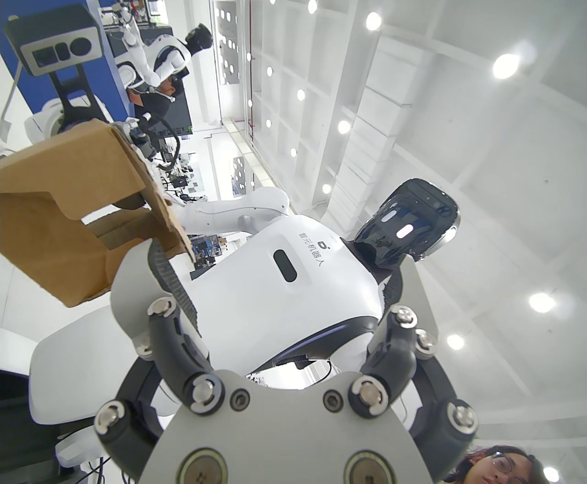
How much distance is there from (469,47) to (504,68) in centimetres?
63.2

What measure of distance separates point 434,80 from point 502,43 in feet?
3.290

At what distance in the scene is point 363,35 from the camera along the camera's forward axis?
12.352ft

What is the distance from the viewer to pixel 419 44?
329.5 centimetres

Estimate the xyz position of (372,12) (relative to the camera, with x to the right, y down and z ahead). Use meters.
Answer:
(1.522, -4.146, 3.530)

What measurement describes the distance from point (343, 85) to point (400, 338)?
18.455 ft

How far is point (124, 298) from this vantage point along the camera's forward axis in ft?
0.260

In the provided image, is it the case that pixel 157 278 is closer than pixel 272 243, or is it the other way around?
pixel 157 278

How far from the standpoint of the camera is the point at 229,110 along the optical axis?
757.4cm

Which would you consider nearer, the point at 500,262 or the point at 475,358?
the point at 500,262

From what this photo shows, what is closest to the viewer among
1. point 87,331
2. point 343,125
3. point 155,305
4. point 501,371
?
point 155,305

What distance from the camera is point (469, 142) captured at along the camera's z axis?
10.326 feet

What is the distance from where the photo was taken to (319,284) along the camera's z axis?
1.180 ft

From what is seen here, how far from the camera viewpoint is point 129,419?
0.203ft

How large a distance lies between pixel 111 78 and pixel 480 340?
18.104 feet

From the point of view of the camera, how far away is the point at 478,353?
12.259ft

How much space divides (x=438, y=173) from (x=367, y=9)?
10.163 feet

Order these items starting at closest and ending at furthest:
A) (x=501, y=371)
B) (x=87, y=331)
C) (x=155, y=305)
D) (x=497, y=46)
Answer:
(x=155, y=305) < (x=87, y=331) < (x=497, y=46) < (x=501, y=371)

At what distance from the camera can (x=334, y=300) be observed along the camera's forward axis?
357 millimetres

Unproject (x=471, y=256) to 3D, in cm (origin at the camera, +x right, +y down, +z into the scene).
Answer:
(301.8, 14.6, 345.0)

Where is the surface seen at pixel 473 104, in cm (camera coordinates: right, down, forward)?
(272.8, -208.0, 295.6)

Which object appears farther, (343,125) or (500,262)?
(343,125)

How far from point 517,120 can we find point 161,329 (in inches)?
163.50
